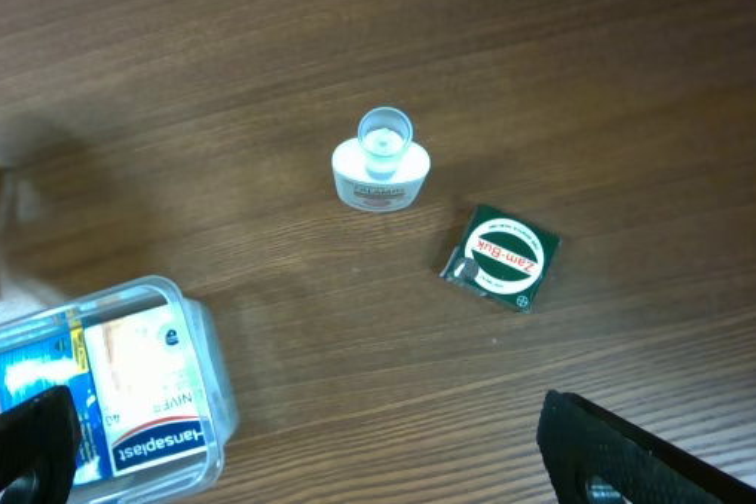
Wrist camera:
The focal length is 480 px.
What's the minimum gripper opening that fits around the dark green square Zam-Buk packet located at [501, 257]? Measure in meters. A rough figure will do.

0.06 m

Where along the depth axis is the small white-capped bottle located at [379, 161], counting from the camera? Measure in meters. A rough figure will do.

0.29 m

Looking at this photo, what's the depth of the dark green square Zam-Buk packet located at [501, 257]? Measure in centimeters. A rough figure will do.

36 cm

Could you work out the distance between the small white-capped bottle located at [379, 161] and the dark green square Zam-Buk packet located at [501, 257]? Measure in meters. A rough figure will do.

0.14 m

